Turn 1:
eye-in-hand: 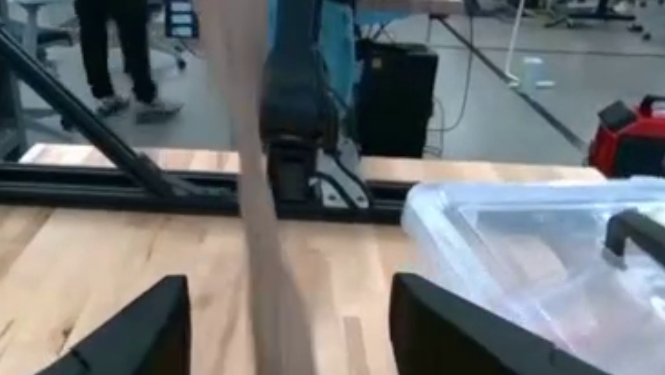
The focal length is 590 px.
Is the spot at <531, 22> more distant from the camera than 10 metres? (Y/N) N
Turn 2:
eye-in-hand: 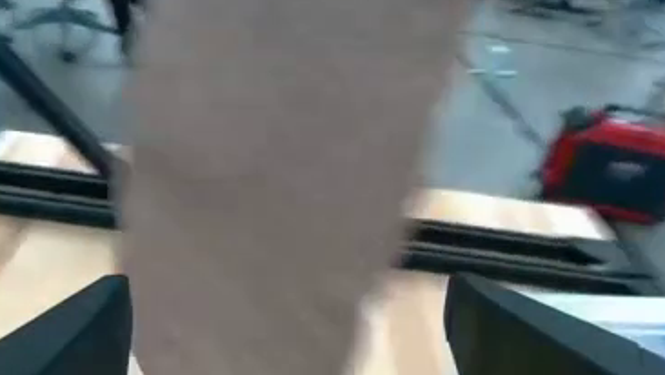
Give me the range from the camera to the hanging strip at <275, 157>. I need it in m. approx. 0.111 metres
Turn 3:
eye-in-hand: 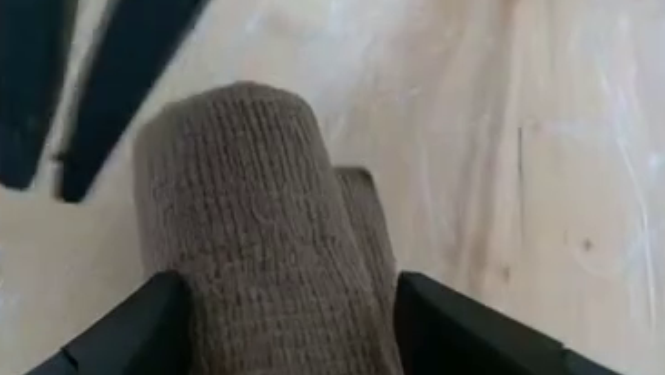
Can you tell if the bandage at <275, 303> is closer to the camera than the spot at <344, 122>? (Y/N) Y
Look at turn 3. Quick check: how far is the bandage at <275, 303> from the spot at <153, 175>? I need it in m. approx. 0.038 metres
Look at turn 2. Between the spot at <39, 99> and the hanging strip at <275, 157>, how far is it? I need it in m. approx. 0.476 metres
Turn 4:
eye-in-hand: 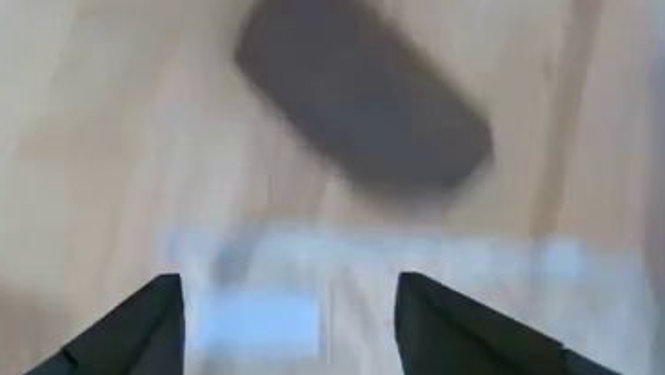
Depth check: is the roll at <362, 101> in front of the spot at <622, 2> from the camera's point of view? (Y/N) Y
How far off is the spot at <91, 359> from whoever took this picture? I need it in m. approx. 0.067 metres
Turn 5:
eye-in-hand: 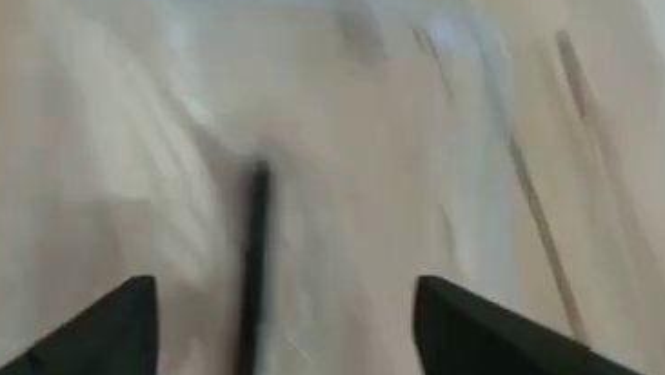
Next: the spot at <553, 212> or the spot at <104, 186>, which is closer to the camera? the spot at <104, 186>
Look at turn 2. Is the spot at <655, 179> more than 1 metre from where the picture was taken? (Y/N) Y
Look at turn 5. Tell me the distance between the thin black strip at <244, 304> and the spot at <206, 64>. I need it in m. approx. 0.087 metres
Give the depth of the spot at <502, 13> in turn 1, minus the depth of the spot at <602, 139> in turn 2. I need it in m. 2.537 metres
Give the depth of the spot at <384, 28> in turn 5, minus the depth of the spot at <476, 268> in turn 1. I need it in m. -0.064 metres
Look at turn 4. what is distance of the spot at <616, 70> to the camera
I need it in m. approx. 0.313 metres
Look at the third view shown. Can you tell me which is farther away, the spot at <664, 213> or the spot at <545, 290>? the spot at <664, 213>
